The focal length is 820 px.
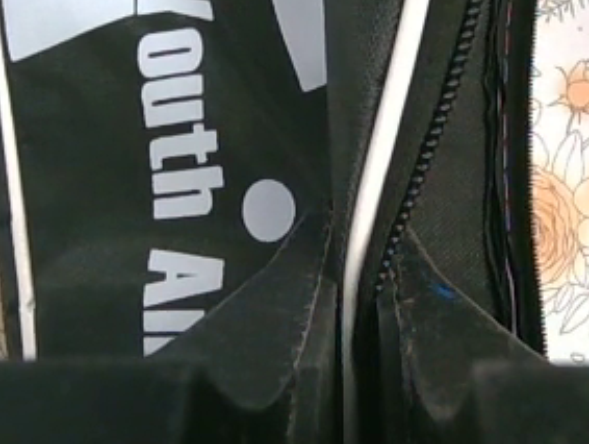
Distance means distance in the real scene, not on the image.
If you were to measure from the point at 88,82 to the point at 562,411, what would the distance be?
7.20 inches

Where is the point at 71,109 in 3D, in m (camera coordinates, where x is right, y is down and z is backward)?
(-0.055, -0.028, -0.205)

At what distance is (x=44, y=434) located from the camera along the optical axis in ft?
0.11

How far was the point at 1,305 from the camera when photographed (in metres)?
0.23

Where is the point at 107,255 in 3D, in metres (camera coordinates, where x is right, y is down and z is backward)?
(-0.044, 0.007, -0.199)

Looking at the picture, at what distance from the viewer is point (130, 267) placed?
19.5 cm

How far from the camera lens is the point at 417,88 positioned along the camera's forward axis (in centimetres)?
11.9

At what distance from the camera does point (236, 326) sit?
93 millimetres

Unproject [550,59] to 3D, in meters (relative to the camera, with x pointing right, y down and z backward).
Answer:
(0.090, -0.057, -0.276)

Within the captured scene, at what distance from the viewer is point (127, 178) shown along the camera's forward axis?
19.6 cm

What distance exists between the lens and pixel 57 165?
207mm

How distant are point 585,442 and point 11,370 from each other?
2.4 centimetres

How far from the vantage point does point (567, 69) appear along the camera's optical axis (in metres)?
0.28

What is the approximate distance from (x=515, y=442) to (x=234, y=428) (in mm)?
15

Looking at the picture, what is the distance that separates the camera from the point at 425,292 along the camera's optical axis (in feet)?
0.33
